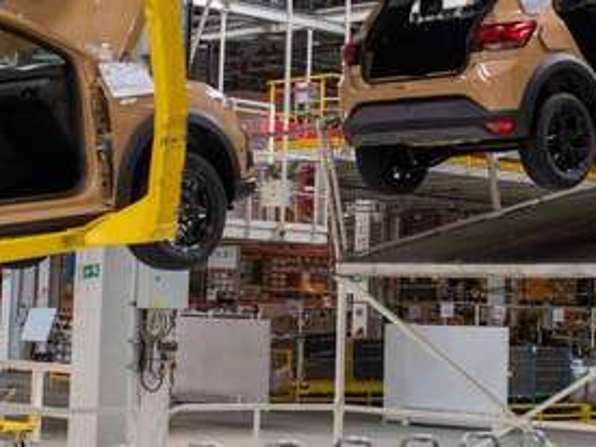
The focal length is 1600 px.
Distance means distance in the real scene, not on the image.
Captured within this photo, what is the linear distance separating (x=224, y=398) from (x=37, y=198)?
46.9 ft

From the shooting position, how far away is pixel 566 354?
2257cm

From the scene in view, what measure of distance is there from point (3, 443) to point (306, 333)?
895 cm

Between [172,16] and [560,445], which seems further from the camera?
[560,445]

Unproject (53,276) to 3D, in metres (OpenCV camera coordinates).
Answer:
(-4.22, 0.91, 27.84)

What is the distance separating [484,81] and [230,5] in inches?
524

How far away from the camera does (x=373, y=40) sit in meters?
9.44

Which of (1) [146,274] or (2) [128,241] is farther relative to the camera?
(1) [146,274]

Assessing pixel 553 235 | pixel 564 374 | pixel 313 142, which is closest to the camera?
pixel 553 235

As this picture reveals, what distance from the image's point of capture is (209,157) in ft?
28.3

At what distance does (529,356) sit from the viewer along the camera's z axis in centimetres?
2164

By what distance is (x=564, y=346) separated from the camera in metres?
25.2

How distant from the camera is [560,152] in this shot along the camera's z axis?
9.07 m

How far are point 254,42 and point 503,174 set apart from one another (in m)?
10.6

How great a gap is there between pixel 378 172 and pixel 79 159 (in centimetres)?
284

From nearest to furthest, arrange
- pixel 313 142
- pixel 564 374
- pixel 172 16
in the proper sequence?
1. pixel 172 16
2. pixel 313 142
3. pixel 564 374

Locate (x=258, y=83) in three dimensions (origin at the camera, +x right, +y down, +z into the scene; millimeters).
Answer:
(-829, -2974, 34004)

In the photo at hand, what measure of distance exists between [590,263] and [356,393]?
51.6ft

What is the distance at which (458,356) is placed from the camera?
15.4 meters

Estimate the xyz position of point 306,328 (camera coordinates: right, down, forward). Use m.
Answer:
(0.15, 1.76, 27.04)

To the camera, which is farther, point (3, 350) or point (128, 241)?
point (3, 350)

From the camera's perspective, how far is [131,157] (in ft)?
25.8

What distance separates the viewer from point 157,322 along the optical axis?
11874mm
